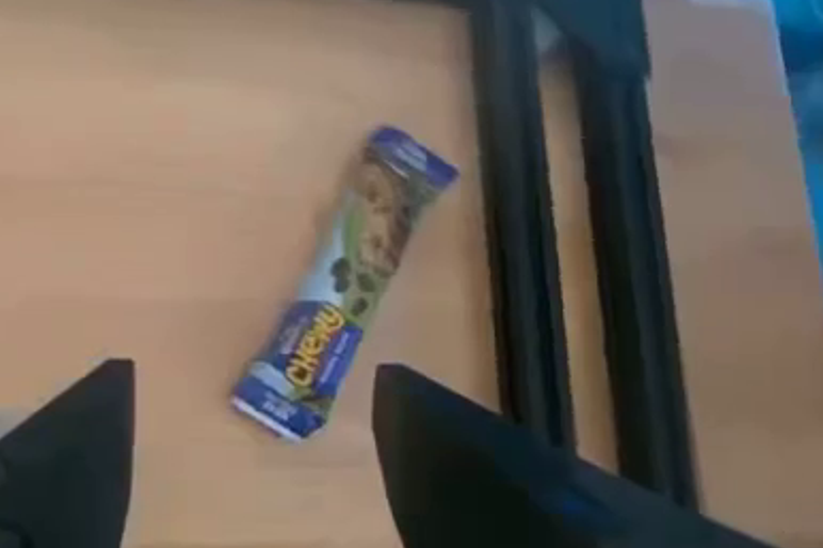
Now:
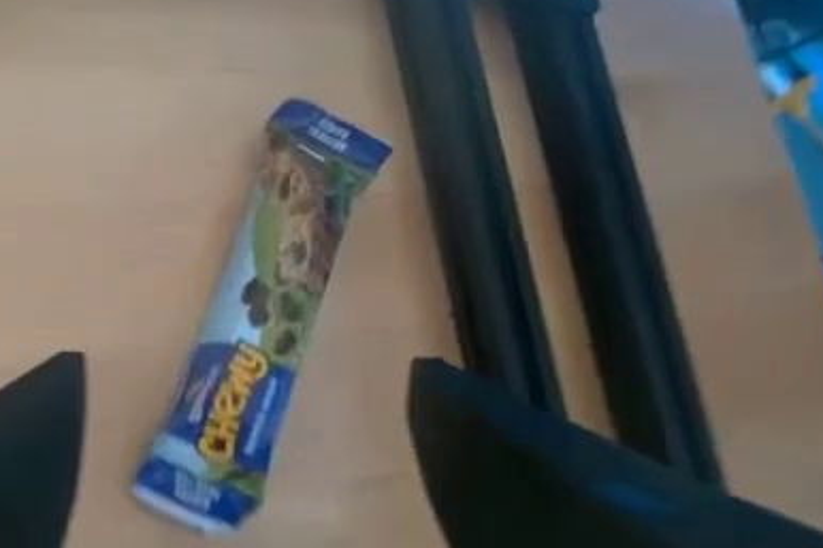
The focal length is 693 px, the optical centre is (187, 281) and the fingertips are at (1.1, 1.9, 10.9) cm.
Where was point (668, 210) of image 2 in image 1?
[686, 251]
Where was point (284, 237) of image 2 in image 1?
[367, 230]
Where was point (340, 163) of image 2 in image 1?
[417, 179]
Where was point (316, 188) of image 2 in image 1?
[397, 197]
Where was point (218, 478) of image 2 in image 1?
[296, 399]
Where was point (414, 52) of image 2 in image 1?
[489, 96]
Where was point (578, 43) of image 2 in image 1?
[628, 104]
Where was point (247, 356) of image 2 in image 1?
[328, 313]
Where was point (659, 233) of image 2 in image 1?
[673, 276]
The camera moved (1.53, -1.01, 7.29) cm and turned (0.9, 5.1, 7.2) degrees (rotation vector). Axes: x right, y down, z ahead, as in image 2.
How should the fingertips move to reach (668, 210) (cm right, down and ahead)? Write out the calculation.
Match in image 1: (686, 251)
Lens distortion: small
With the camera's turn undone = (686, 251) rotated by (-0.9, -5.1, -7.2) degrees = (591, 208)
Shift in x = 591 - 668 = -77 px
Pixels from centre = 591 - 187 = 404 px
Depth = (focal length · move right - pixels from centre · move ahead) / shift = (693 · 1.53 - 404 · 7.29) / (-77) = (1060.29 - 2945.16) / (-77) = -1884.87 / (-77) = 24.5 cm
Right of the camera ≈ 17.2 cm
Down from the camera ≈ -2.5 cm
Offset = (right, down, depth) - fingertips = (17.2, -2.5, 24.5) - (1.1, 1.9, 10.9) = (16.1, -4.4, 13.6) cm
Between the fingers? no
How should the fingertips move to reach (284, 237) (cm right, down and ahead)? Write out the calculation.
Match in image 1: (367, 230)
Lens distortion: small
With the camera's turn undone = (367, 230) rotated by (-0.9, -5.1, -7.2) degrees = (296, 224)
Shift in y = 224 - 237 = -13 px
Pixels from centre = 224 - 281 = -57 px
Depth = (focal length · move down - pixels from centre · move ahead) / shift = (693 · (-1.01) - (-57) · 7.29) / (-13) = (-699.93 - (-415.53)) / (-13) = -284.4 / (-13) = 21.9 cm
Right of the camera = (x - centre x) · depth / focal length = (284 - 187) · 21.9 / 693 = 3.1 cm
Down from the camera = (y - centre y) · depth / focal length = (237 - 281) · 21.9 / 693 = -1.4 cm
Offset = (right, down, depth) - fingertips = (3.1, -1.4, 21.9) - (1.1, 1.9, 10.9) = (2.0, -3.3, 11.0) cm
Between the fingers? no
